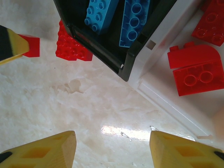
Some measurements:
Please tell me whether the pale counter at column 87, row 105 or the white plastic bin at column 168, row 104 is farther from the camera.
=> the pale counter
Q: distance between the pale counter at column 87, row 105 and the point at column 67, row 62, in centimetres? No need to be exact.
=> 9 centimetres
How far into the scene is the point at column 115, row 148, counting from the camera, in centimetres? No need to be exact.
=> 25 centimetres
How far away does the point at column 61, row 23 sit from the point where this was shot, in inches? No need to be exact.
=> 9 inches
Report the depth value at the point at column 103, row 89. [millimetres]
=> 237 millimetres
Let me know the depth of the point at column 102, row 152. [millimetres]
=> 261 millimetres
